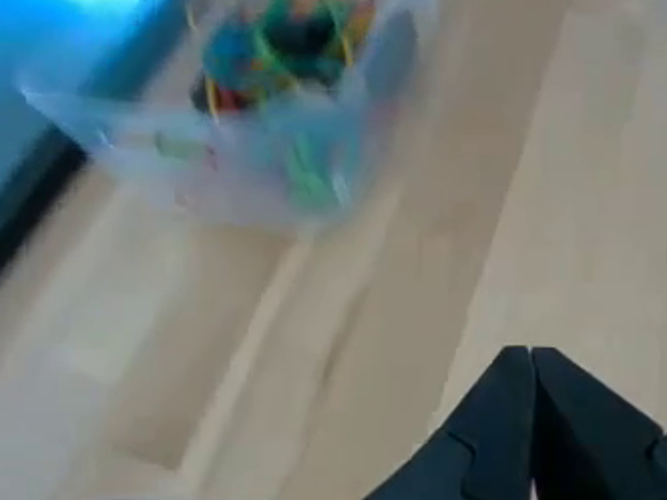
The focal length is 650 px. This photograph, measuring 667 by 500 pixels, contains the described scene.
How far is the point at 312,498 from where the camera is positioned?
0.237 m

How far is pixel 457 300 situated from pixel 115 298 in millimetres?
160

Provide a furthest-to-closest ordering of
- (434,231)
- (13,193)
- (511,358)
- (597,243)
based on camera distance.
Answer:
(13,193) > (434,231) > (597,243) > (511,358)

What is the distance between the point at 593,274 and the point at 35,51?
38.8 centimetres

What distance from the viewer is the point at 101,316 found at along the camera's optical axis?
31.8 cm

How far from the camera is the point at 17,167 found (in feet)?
1.287

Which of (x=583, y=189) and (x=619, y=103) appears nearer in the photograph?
(x=583, y=189)

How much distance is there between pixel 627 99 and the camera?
302 mm

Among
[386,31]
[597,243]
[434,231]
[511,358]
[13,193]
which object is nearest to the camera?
[511,358]

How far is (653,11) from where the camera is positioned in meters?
0.333

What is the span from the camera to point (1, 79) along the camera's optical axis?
45.5 centimetres

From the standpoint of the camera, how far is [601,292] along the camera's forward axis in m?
0.248

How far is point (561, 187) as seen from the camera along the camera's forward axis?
11.16 inches

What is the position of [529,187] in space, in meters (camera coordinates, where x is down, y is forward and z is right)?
(-0.029, 0.289, 0.090)

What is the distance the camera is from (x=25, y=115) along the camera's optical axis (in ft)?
1.385

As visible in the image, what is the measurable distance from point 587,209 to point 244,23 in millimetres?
201

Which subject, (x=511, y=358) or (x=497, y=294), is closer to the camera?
(x=511, y=358)

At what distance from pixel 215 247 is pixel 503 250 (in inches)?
5.35

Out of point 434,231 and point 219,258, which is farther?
point 219,258

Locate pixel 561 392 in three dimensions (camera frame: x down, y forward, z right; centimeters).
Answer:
(1.9, 8.2, 3.0)

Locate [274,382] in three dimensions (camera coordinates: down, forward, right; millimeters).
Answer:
(54, 270, -23)

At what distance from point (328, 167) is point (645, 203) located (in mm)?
140

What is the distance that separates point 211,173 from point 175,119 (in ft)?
0.120
